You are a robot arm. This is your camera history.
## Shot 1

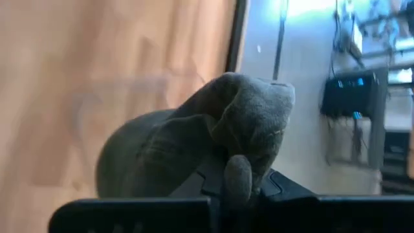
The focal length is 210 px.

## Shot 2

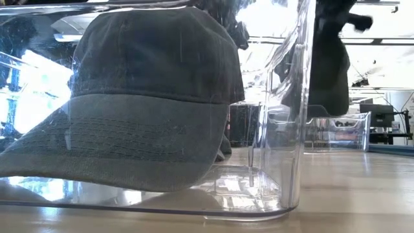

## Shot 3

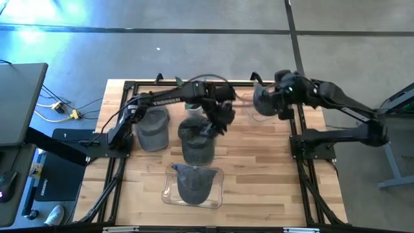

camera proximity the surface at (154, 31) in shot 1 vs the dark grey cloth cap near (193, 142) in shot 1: the dark grey cloth cap near (193, 142) in shot 1
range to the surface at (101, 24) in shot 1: 0.31m
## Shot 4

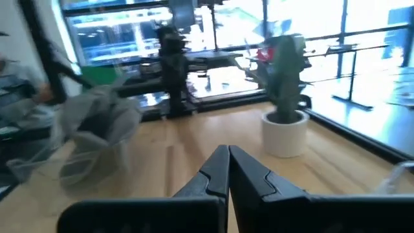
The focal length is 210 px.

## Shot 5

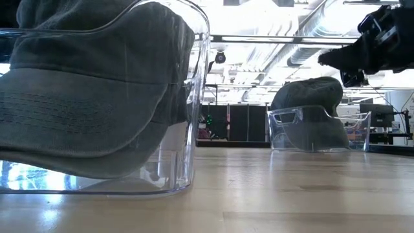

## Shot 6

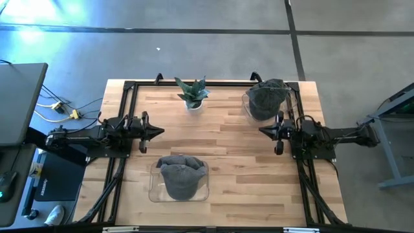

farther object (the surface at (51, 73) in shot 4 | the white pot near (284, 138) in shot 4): the surface at (51, 73) in shot 4
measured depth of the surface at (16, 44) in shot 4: 1.45m
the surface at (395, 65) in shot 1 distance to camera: 3.02m
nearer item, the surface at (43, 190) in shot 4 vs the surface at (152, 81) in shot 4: the surface at (43, 190) in shot 4
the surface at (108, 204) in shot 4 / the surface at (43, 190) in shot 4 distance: 0.40m
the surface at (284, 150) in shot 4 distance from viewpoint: 0.42m
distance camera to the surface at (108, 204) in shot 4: 0.03m
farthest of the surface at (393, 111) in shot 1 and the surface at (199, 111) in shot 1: the surface at (393, 111) in shot 1
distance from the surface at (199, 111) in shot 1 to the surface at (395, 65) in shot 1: 4.04m
